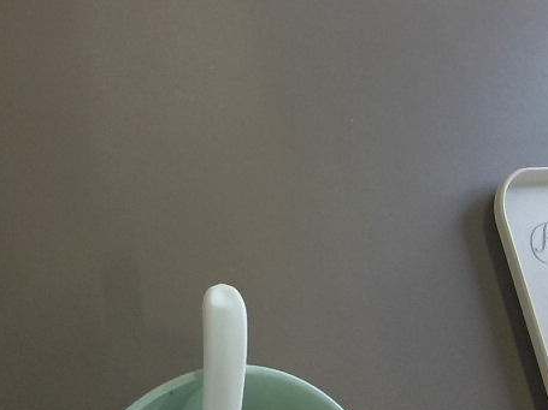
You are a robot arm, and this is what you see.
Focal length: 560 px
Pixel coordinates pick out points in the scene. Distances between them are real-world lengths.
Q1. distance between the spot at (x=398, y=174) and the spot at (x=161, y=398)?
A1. roughly 210 mm

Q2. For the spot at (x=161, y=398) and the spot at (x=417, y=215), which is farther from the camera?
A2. The spot at (x=417, y=215) is further away.

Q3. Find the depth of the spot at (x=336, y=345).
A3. 300 mm from the camera.

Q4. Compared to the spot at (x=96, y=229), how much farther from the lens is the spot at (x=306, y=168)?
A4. Around 58 mm, I think.

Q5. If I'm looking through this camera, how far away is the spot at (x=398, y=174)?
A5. The camera is 353 mm from the spot at (x=398, y=174).

